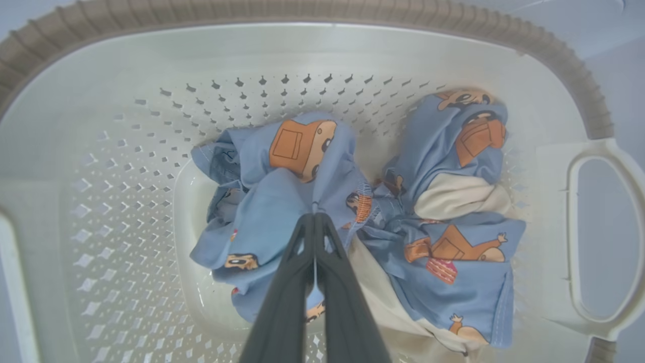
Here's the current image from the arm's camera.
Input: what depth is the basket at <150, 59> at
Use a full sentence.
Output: The camera's distance to the basket at <150, 59> comes out to 9.6 cm.
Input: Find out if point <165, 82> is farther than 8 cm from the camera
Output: yes
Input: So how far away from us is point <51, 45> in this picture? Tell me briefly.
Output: Looking through the camera, point <51, 45> is about 7.7 cm away.
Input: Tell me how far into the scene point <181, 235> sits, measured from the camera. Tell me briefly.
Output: The depth of point <181, 235> is 20.0 cm.
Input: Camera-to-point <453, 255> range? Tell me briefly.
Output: The distance from the camera to point <453, 255> is 14.3 cm.
